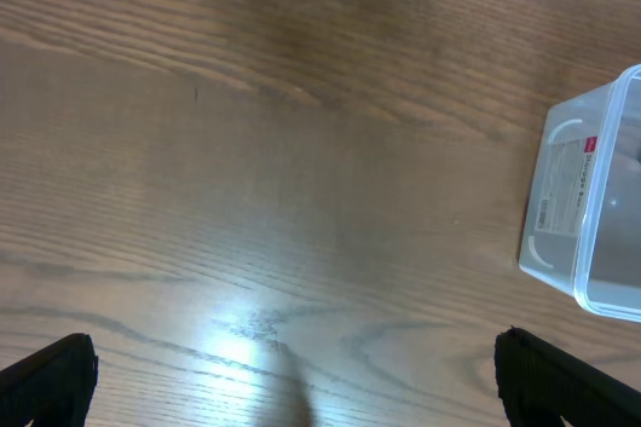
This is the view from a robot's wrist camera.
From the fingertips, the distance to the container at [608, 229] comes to 0.417 metres.
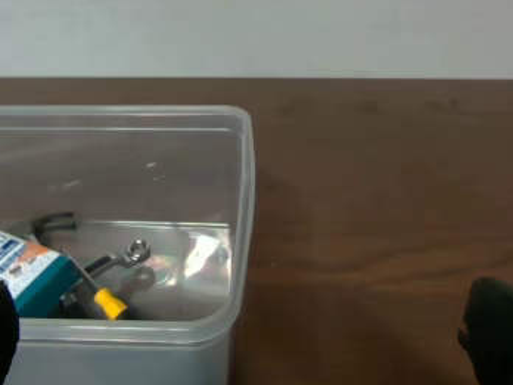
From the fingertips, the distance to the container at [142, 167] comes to 0.274 metres.
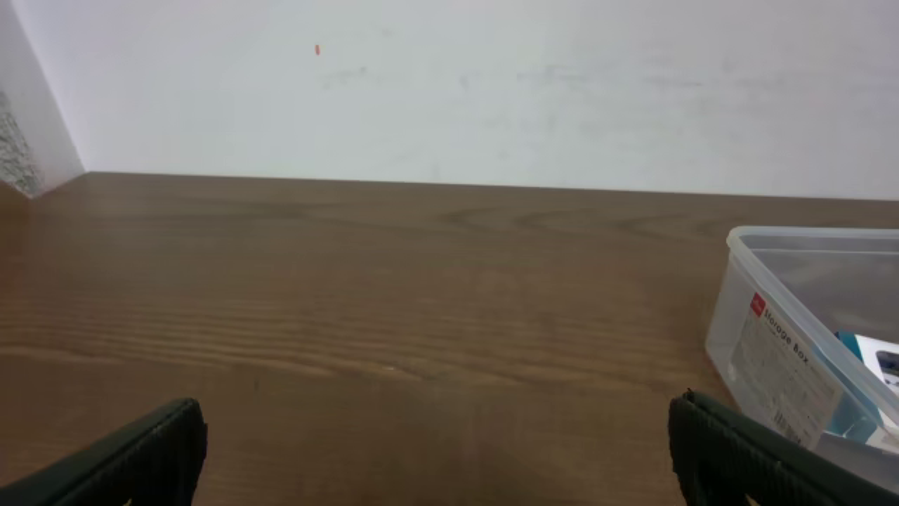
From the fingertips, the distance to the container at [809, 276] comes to 0.362 metres.
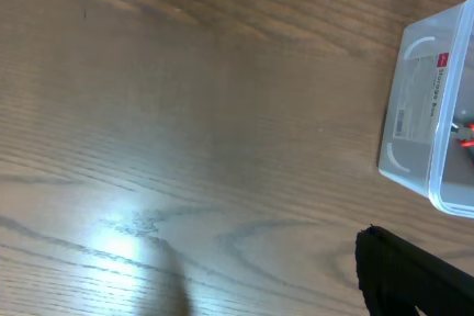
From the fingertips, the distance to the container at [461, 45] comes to 0.309 metres.
